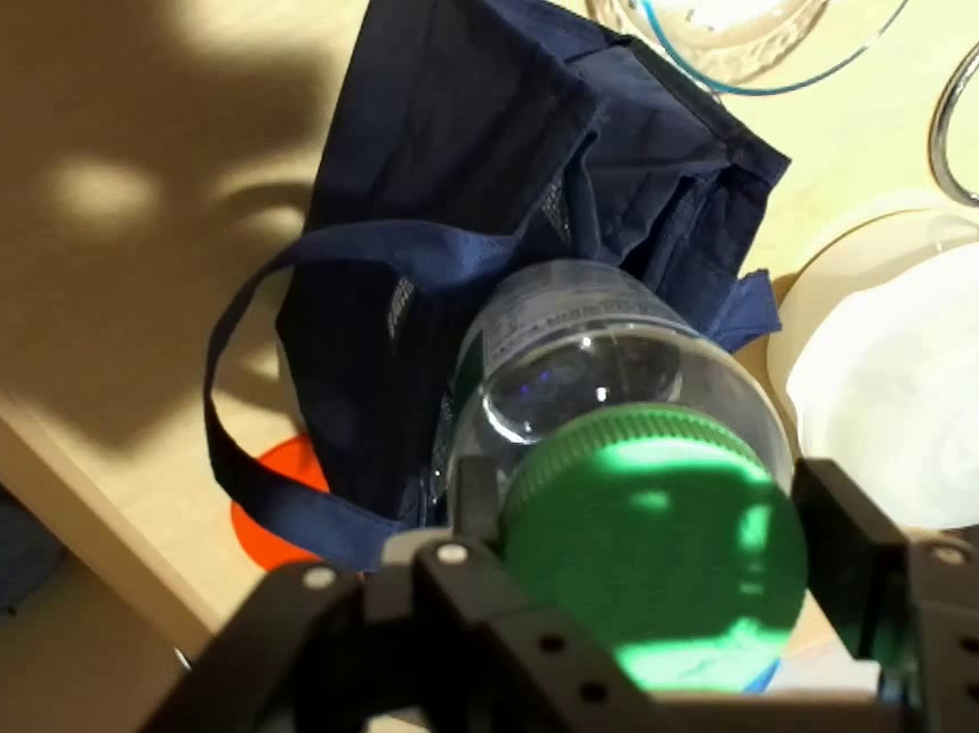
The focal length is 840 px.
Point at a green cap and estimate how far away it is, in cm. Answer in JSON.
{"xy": [652, 532], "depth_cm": 14.7}
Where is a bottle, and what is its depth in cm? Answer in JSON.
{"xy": [617, 415], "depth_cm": 15.2}
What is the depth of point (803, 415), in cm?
55.6
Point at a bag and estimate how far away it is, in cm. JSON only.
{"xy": [531, 146], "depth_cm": 29.9}
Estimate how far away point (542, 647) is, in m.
0.094
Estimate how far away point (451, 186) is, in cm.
34.8
